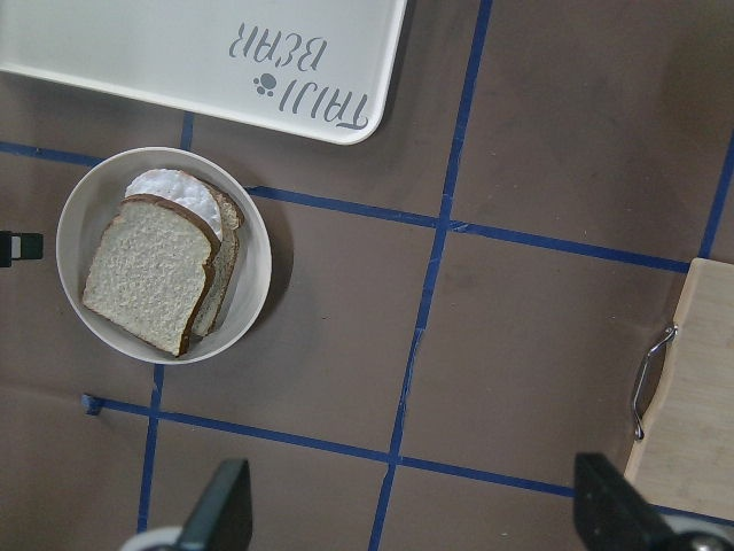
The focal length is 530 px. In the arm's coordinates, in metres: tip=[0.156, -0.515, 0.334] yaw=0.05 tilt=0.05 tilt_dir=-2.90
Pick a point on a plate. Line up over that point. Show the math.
Plate: pixel (247, 248)
Spot straight below the gripper: (402, 292)
Error right in the image ~ -0.145 m
Error up in the image ~ 0.044 m
Image right, in the arm's axes = (cos(yaw), sin(yaw)) = (cos(0.05), sin(0.05)) = (0.999, 0.050)
Image up, in the arm's axes = (-sin(yaw), cos(yaw)) = (-0.050, 0.999)
Move = error right * image right + error up * image up = -0.145 * (0.999, 0.050) + 0.044 * (-0.050, 0.999) = (-0.147, 0.037) m
Goal = tip + move = (0.156, -0.515) + (-0.147, 0.037) = (0.009, -0.478) m
Length of the move = sqrt((-0.147)**2 + 0.037**2) = 0.152 m
Lined up to begin with (within 0.02 m)? 0.152 >= 0.02, so no
